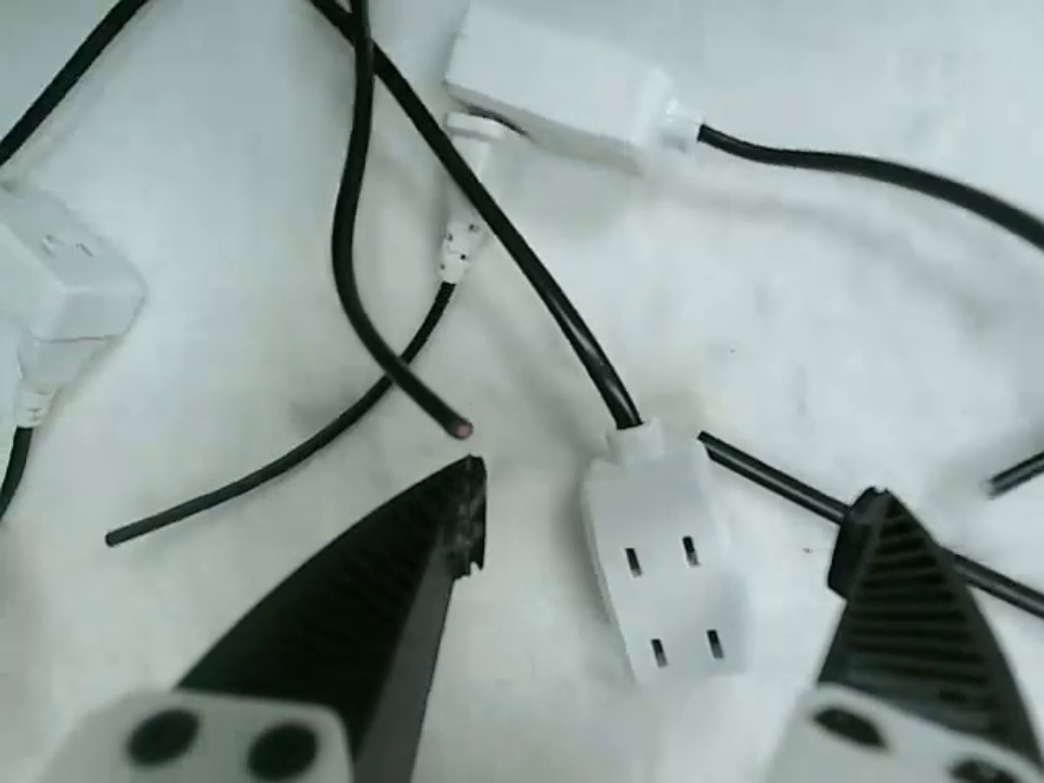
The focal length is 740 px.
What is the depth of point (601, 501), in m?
0.168
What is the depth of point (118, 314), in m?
0.228
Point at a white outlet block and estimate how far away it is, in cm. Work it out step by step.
Position in the image: (667, 592)
Edges: (631, 427), (695, 679)
Apparent span = sqrt((695 - 631)**2 + (679 - 427)**2) = 260 px
Physical span ~ 5.8 cm
Depth = focal length * physical span / apparent span = 740 * 5.8 / 260 = 16.5 cm
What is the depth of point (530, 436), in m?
0.193
